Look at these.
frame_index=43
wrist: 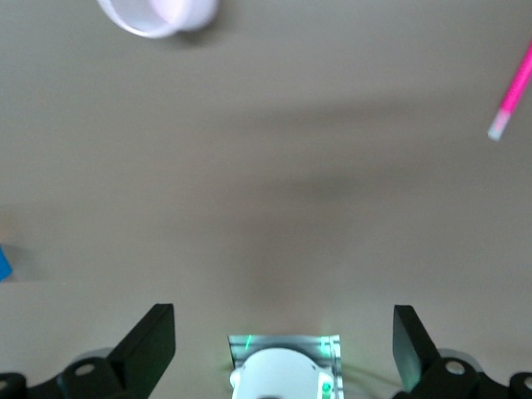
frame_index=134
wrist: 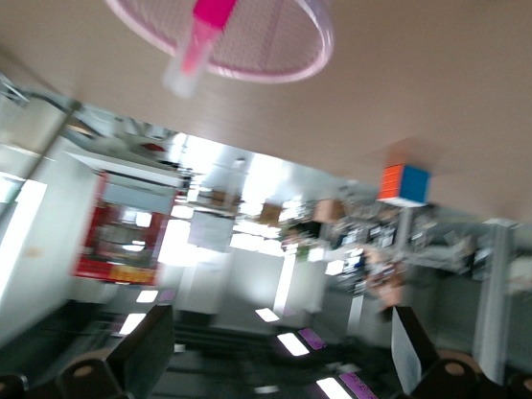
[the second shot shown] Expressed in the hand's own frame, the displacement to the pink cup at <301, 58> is 0.7 cm to the right, 11.6 cm up and 2.7 cm forward.
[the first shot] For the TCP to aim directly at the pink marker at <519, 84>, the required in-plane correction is 26.2 cm to the right and 14.3 cm up.
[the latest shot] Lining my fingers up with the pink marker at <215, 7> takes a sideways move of 2.9 cm to the left.
